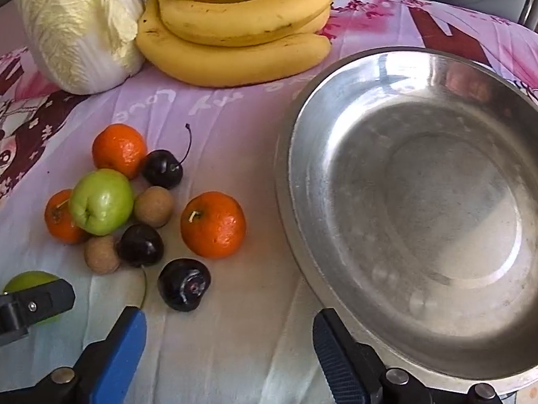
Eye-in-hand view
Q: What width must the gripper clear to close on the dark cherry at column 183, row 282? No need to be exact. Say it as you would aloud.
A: twenty-four millimetres
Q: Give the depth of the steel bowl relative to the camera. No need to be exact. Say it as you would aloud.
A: one hundred sixty-seven millimetres
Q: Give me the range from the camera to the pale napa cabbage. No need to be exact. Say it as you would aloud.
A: one hundred seventy-six millimetres
